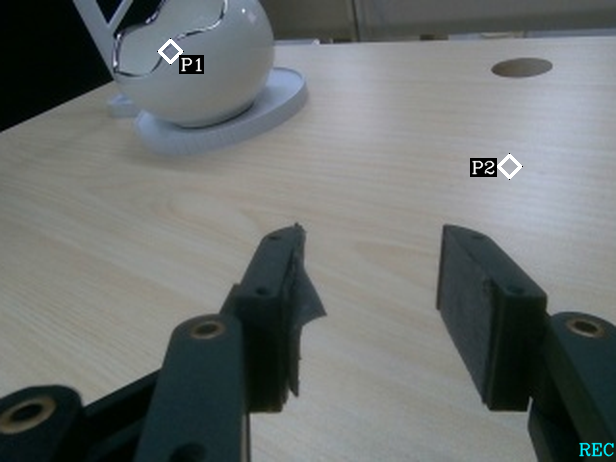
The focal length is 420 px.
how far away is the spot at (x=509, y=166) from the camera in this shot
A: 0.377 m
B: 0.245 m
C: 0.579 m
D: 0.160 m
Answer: B
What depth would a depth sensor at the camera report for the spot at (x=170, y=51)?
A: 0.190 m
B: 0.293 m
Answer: B
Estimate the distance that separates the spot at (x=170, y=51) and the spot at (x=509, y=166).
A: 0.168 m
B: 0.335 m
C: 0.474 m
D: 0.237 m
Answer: D
